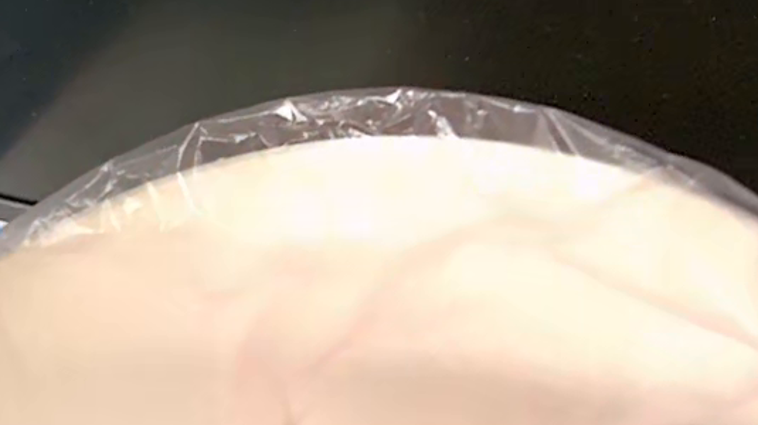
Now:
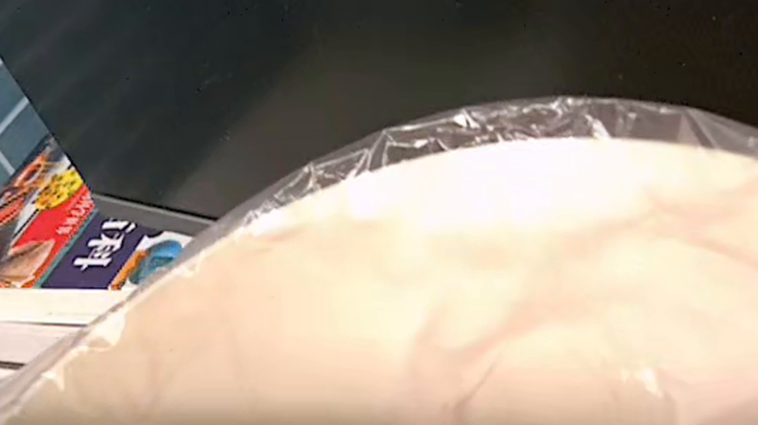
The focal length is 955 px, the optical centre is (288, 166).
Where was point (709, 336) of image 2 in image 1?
[562, 355]
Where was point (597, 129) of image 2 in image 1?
[441, 127]
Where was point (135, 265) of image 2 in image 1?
out of view
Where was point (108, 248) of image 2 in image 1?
out of view
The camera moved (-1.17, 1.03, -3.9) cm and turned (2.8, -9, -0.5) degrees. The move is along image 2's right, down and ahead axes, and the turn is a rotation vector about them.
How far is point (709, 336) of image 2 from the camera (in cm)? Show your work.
In image 1: (562, 355)
Lens distortion: small, but non-square pixels can throw off triangulation
Estimated depth ≈ 23.3 cm
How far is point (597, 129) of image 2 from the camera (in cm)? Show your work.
In image 1: (441, 127)
Lens distortion: small
Corrected for the turn = (441, 127) rotated by (-2.8, 9, 0.5) degrees = (600, 175)
Shift in y = 175 - 129 = 46 px
Pixels from centre = 175 - 166 = 9 px
Depth = (focal length · move down - pixels from centre · move ahead) / shift = (955 · 1.03 - 9 · (-3.9)) / 46 = (983.65 - (-35.1)) / 46 = 1018.75 / 46 = 22.1 cm
